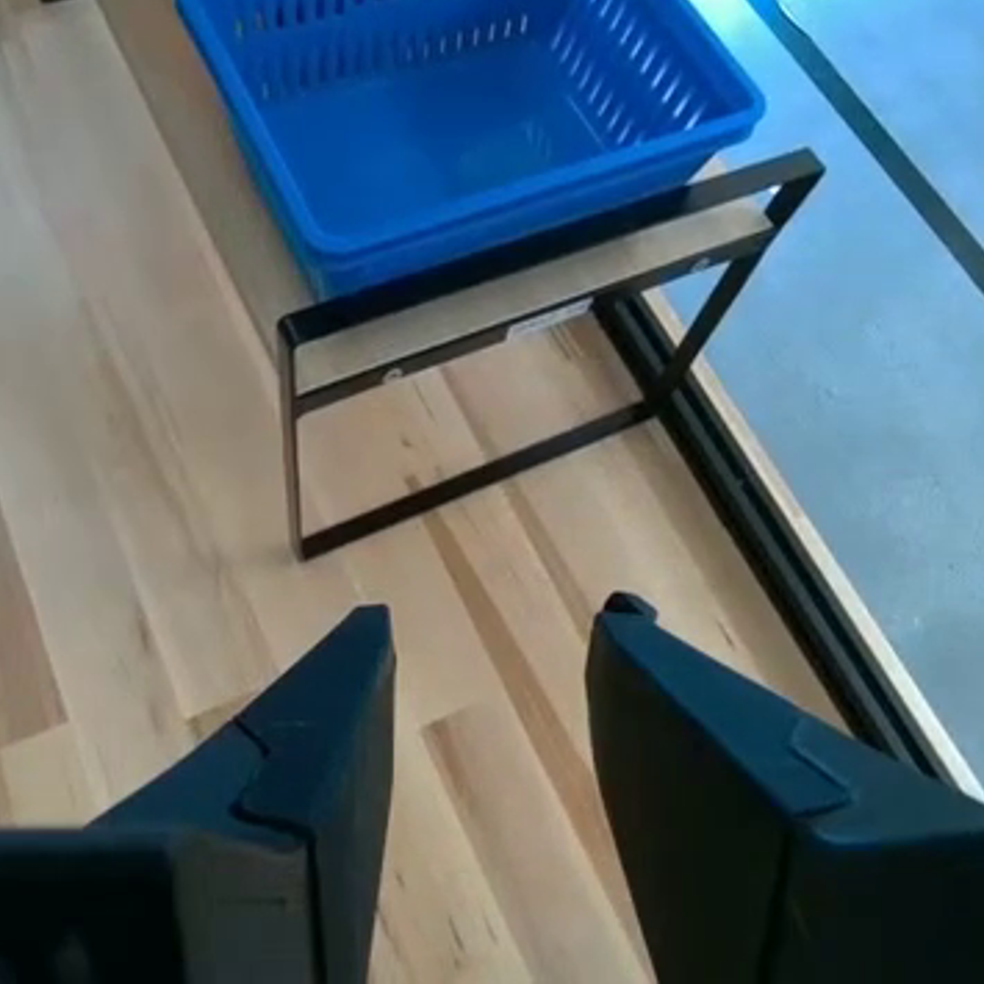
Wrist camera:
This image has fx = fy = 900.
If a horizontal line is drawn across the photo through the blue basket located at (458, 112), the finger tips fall below it.
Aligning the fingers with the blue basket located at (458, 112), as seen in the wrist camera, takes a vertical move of 7.0 cm up.
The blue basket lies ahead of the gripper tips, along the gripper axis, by 27.4 cm.
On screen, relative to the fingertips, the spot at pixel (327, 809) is lower.
